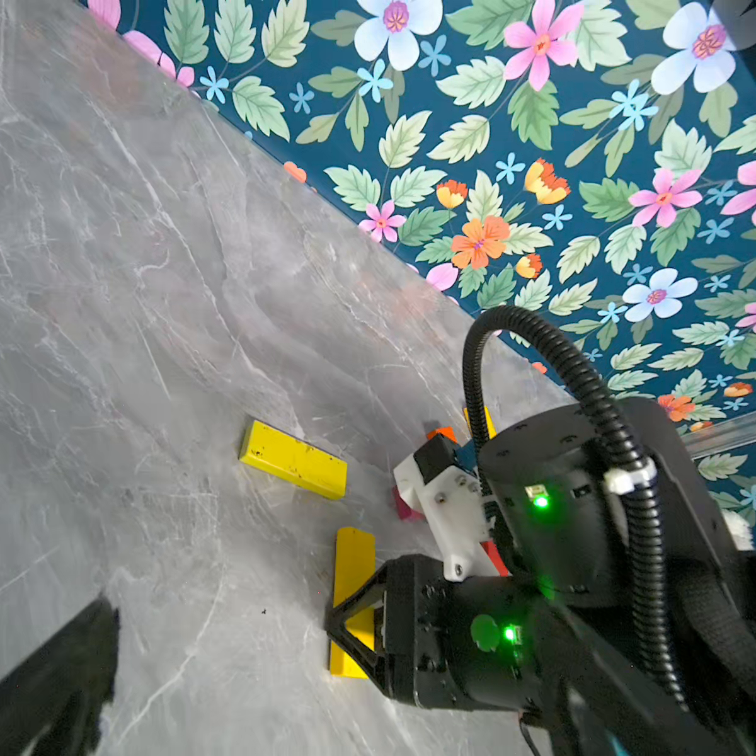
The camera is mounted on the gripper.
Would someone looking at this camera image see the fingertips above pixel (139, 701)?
Yes.
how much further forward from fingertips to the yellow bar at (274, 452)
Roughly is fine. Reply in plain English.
The approach-axis offset between the TCP and the yellow bar at (274, 452) is 20 centimeters.
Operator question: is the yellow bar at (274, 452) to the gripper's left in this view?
yes
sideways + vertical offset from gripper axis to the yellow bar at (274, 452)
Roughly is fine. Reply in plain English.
To line the gripper up with the yellow bar at (274, 452) in its own frame, it should move 4 centimeters to the left and 10 centimeters down.
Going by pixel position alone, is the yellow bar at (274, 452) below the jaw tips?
No.
